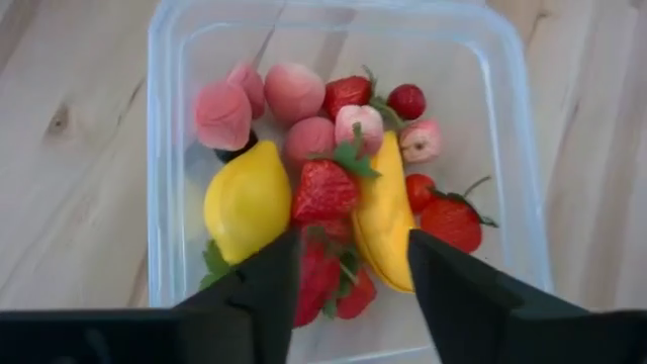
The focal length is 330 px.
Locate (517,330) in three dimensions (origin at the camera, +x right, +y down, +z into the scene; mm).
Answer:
(33, 25, 56)

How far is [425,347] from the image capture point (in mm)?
209

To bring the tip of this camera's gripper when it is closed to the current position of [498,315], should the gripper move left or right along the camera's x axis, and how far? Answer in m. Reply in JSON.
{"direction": "right", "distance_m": 0.022}

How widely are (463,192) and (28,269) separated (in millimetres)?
260

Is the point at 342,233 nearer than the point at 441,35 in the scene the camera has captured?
Yes

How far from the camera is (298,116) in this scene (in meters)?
0.18

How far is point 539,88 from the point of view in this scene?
24.9cm

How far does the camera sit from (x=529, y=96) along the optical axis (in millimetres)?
246

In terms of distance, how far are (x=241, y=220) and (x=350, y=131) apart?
0.226ft

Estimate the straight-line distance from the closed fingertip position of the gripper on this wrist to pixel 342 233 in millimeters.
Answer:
59

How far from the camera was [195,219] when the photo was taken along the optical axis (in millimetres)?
189

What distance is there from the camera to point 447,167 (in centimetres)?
22.7

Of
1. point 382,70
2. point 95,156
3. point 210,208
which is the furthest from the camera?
point 382,70

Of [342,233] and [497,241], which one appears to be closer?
[342,233]

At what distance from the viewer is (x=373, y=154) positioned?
0.17 m

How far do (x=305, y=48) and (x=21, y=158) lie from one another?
0.565 feet

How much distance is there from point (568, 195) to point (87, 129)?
0.33 meters

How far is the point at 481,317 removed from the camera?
6.5 cm

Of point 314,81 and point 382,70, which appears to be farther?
point 382,70

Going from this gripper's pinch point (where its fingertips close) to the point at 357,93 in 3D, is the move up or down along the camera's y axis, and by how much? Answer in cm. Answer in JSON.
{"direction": "up", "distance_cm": 7.0}

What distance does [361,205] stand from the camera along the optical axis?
173mm

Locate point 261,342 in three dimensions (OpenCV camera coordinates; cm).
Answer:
(-1.3, 3.0, 6.3)

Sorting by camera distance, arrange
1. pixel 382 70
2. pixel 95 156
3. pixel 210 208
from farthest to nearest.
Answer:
pixel 382 70 > pixel 95 156 > pixel 210 208

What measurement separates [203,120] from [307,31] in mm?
108

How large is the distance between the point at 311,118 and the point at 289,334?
0.12m

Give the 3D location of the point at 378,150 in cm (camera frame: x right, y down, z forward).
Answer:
(2.7, -1.9, 17.2)

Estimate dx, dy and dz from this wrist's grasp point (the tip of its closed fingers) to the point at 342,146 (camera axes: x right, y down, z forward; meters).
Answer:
(-0.002, -0.038, 0.052)
